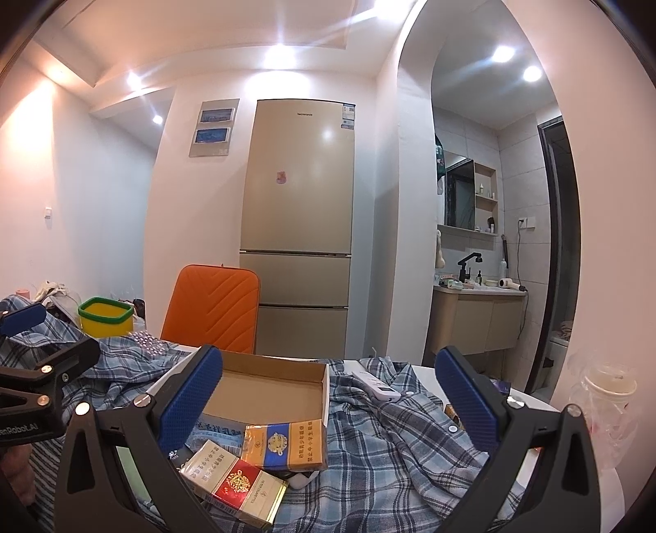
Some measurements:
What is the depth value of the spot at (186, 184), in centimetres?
155.2 centimetres

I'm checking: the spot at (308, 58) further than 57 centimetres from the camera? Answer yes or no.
yes

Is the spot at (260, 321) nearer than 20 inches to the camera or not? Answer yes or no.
no

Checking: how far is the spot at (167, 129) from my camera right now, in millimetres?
1486 millimetres

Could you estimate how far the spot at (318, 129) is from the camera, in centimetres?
111.9 centimetres

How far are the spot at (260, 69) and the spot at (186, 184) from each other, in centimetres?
113.4 centimetres

